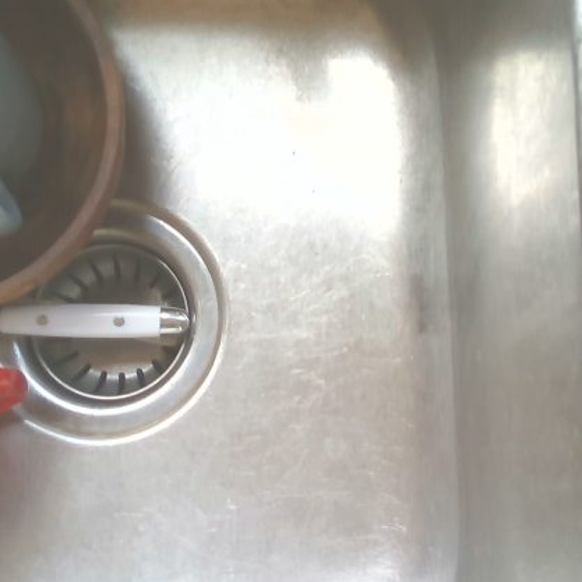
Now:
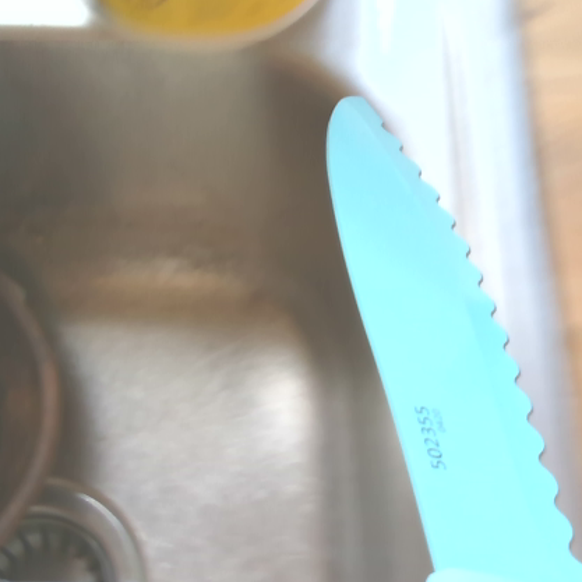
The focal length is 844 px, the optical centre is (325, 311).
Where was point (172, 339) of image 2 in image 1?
[237, 47]
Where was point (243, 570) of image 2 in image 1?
[323, 289]
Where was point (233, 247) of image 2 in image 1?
out of view
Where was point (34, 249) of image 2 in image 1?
out of view
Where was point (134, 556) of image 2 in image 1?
[210, 275]
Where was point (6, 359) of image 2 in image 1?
[60, 61]
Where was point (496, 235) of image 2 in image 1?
out of view
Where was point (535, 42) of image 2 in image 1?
out of view
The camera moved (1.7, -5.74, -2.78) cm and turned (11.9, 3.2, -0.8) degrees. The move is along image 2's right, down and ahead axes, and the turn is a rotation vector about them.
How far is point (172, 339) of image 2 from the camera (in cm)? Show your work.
Same point in image 1: (237, 47)
Lens distortion: small
Corrected for the turn = (237, 47) rotated by (-11.9, -3.2, 0.8) degrees = (196, 228)
Parallax in y = 228 − 339 = -111 px
Pixels from centre = 228 − 311 = -83 px
Depth = (focal length × move down − pixels from centre × move ahead) ÷ parallax = (844 × (-5.74) − (-83) × (-2.78)) ÷ (-111) = (-4844.56 − 230.74) ÷ (-111) = -5075.3 ÷ (-111) = 45.7 cm
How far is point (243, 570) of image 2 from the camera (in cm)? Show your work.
Same point in image 1: (323, 289)
Lens distortion: small
Corrected for the turn = (323, 289) rotated by (-11.9, -3.2, 0.8) degrees = (274, 466)
Parallax in y = 466 − 570 = -104 px
Pixels from centre = 466 − 311 = 155 px
Depth = (focal length × move down − pixels from centre × move ahead) ÷ parallax = (844 × (-5.74) − 155 × (-2.78)) ÷ (-104) = (-4844.56 − (-430.9)) ÷ (-104) = -4413.66 ÷ (-104) = 42.4 cm
